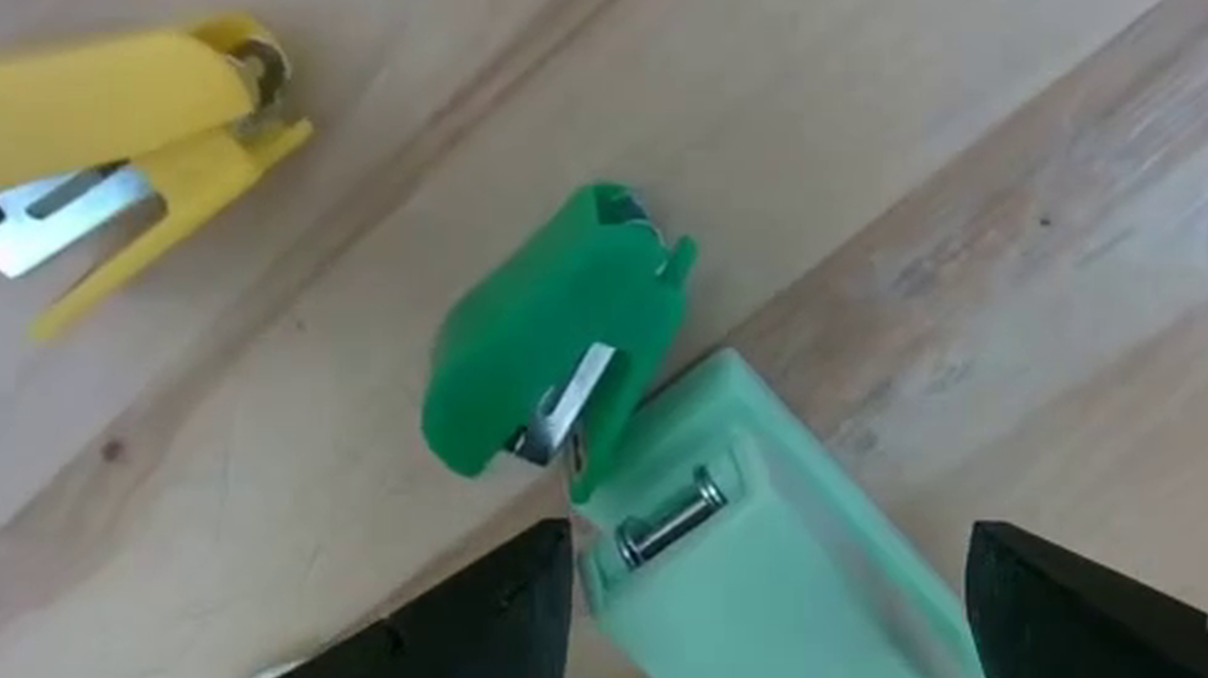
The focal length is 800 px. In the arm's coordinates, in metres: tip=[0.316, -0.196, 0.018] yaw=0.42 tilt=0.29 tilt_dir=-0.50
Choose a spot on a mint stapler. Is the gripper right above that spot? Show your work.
Mint stapler: at (814, 624)
Going straight down, the gripper lands at: (765, 544)
Error right in the picture: about 0.002 m
Error up in the picture: about 0.002 m
Picture right, in the arm's axes = (cos(yaw), sin(yaw)) = (cos(0.42), sin(0.42)) = (0.913, 0.408)
Picture up, in the arm's axes = (-sin(yaw), cos(yaw)) = (-0.408, 0.913)
Move = error right * picture right + error up * picture up = 0.002 * (0.913, 0.408) + 0.002 * (-0.408, 0.913) = (0.001, 0.003) m
Target = tip + move = (0.316, -0.196) + (0.001, 0.003) = (0.317, -0.193) m
Distance to move = sqrt(0.001^2 + 0.003^2) = 0.003 m
Lined up (within 0.02 m)? 0.003 < 0.02, so yes
